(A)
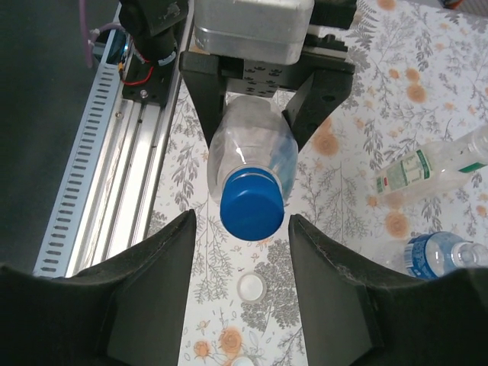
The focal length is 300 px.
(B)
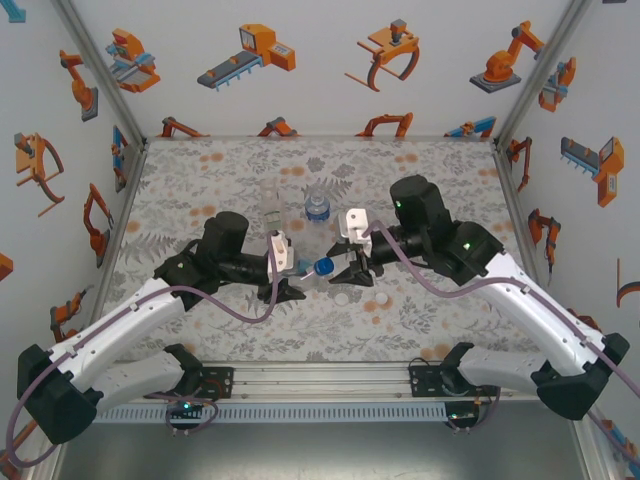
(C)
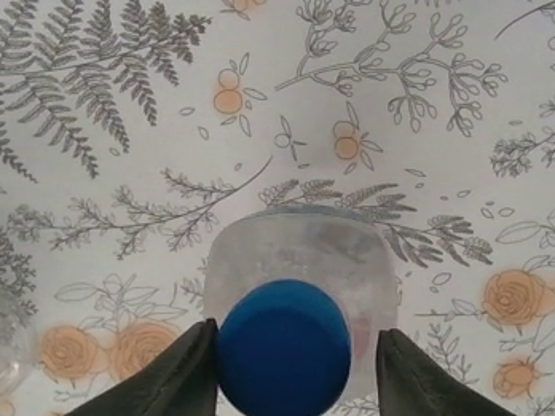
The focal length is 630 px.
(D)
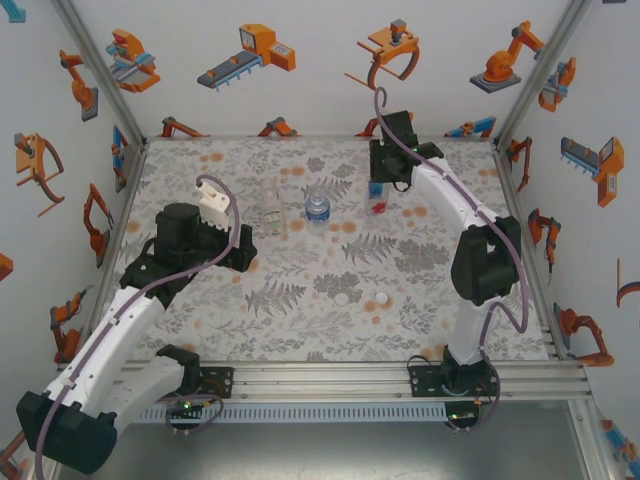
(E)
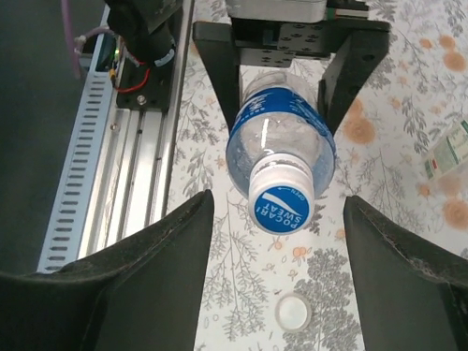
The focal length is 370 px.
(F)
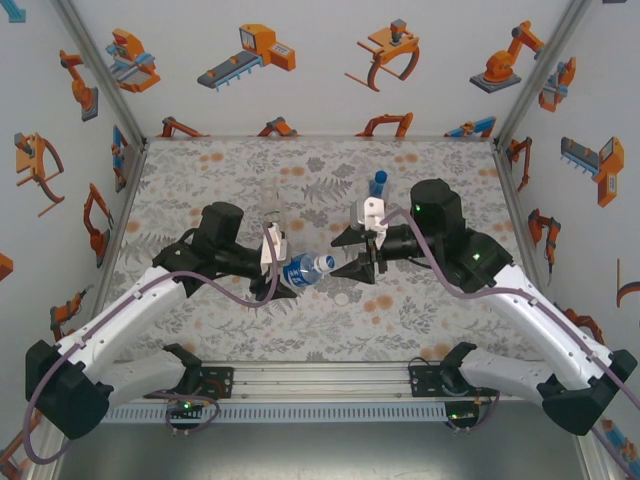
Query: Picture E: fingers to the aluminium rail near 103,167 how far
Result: 0.392 metres from the fingertips.
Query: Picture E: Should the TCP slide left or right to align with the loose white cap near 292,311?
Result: Pretty sure it's right.
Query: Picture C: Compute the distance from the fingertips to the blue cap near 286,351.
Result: That's about 0.015 metres.
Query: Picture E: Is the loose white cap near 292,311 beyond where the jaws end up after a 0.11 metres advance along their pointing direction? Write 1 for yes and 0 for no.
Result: 0
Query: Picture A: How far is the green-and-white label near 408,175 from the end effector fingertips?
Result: That's about 0.342 metres.
